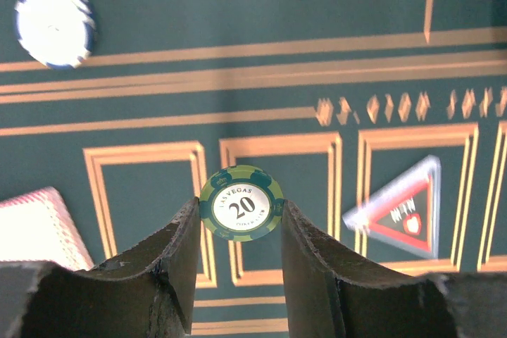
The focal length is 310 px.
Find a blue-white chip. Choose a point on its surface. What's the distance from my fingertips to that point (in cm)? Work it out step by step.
Where the fingertips would meet: at (241, 207), depth ≈ 14.9 cm
Blue-white chip: at (55, 27), depth ≈ 17.4 cm
Forward = object depth - fingertip depth = 17.4 - 14.9 = 2.5 cm
Right of the fingertips ≈ -10.8 cm
Down from the fingertips ≈ -10.1 cm
Straight-line distance = √(forward² + right² + down²) = √(2.5² + (-10.8)² + (-10.1)²) = 15.0 cm
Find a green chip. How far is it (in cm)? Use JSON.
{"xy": [242, 200], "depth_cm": 14.5}
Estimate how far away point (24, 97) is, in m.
0.193
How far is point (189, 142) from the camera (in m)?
0.201
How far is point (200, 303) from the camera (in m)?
0.233
